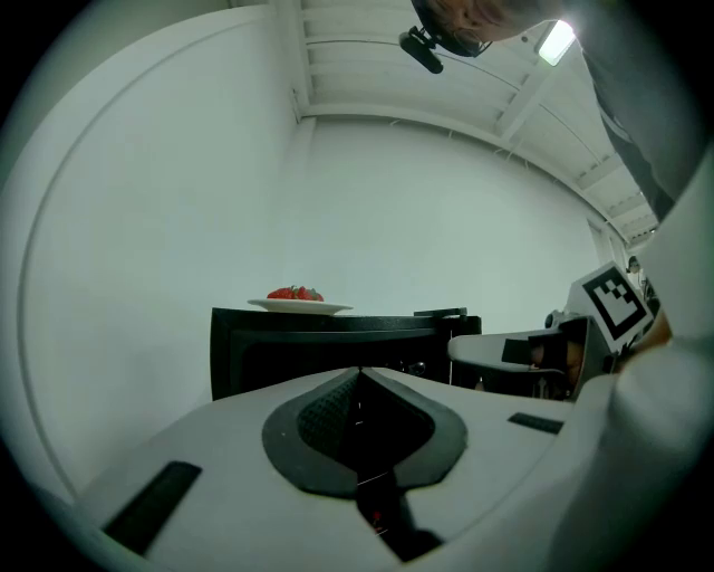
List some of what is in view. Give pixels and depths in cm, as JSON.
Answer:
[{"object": "strawberry plate", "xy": [296, 304], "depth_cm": 17.8}]

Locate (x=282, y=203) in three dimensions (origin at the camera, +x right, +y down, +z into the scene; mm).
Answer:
(-494, -524, 982)

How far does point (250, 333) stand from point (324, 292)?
31.50 inches

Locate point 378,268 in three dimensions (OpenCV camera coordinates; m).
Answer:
(0.119, -0.096, 1.006)

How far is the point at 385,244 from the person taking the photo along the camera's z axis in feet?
3.39

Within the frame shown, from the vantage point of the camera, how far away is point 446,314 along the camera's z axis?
0.884ft

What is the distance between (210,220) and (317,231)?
606 millimetres

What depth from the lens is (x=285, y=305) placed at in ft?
0.58

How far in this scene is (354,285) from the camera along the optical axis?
3.213 ft

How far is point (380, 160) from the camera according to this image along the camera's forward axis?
3.760 ft

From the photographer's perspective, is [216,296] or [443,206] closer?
[216,296]

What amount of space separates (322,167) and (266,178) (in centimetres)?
45.8

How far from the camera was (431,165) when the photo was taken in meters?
1.17

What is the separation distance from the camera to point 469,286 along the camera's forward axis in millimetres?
1030

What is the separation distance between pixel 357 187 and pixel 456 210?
0.76 m

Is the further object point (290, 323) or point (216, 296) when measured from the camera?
point (216, 296)

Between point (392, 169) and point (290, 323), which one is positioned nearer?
point (290, 323)

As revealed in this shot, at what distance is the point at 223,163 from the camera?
1.644 feet
